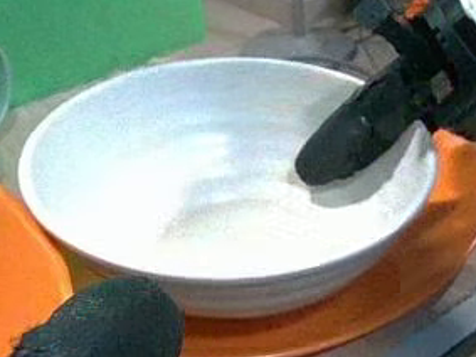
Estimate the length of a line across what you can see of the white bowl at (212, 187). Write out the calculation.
Physical size: about 16.2 cm
Endpoints: (21, 187), (431, 187)
Size in pixels = 431 - 21 = 410 px
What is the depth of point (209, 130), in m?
0.351
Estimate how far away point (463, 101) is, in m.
0.280
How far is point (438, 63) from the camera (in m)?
0.278
